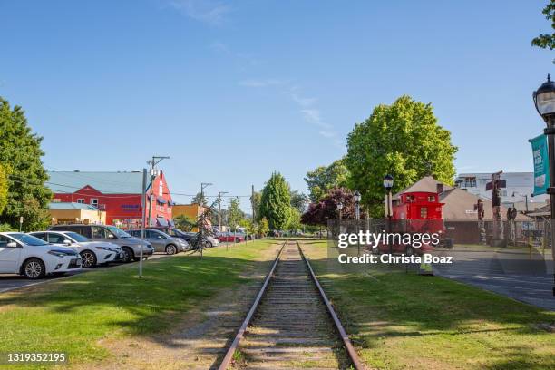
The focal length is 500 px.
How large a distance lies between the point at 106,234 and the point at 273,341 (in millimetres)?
18564

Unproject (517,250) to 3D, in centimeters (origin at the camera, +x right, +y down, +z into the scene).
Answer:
(1629, 446, 3378)

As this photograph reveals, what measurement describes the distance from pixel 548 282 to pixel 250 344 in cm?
1256

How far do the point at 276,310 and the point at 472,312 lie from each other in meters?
4.37

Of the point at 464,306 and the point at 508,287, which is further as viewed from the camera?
the point at 508,287

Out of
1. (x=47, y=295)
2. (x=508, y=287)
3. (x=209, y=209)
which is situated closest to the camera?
(x=47, y=295)

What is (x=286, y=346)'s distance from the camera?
8.05m

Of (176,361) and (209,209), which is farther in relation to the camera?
(209,209)

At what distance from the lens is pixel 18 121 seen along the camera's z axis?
5488 cm

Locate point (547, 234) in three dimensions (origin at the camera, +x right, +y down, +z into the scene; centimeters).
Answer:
(1932, 354, 3562)

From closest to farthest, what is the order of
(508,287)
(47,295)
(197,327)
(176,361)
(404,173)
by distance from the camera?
(176,361), (197,327), (47,295), (508,287), (404,173)

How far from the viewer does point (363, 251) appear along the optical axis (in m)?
35.5

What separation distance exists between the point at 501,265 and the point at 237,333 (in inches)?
718

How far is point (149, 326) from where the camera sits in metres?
9.44

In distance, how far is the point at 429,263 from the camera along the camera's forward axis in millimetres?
18328

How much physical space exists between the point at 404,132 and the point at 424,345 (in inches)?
1713

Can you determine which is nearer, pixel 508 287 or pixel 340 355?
pixel 340 355

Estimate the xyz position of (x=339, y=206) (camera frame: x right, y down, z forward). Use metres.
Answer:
(5.09, 1.75, 40.78)

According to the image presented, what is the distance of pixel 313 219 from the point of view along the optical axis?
240ft

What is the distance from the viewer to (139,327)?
9.27 meters

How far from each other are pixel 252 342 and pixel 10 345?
370cm

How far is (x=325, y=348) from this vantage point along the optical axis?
786 cm

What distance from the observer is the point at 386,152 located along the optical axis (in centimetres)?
5034
